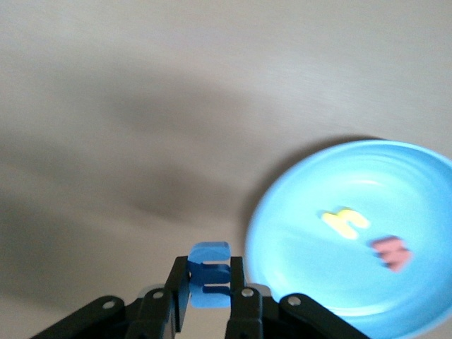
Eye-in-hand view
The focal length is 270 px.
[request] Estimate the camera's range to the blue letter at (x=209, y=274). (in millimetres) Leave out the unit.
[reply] 146
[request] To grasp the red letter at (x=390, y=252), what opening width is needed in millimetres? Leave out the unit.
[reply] 24
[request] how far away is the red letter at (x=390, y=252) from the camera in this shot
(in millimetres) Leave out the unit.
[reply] 245
